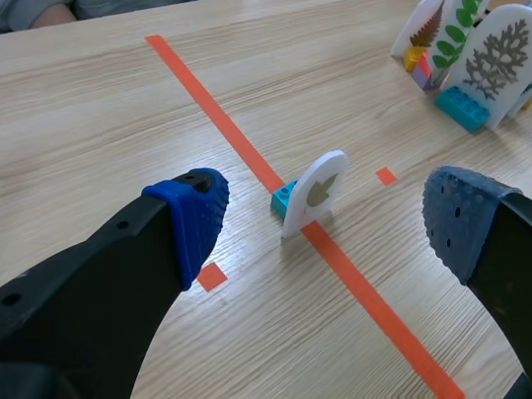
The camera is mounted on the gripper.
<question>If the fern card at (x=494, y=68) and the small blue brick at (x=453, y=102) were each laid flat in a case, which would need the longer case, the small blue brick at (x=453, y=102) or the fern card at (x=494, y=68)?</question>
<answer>the fern card</answer>
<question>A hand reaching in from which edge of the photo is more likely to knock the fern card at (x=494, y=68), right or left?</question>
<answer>right</answer>
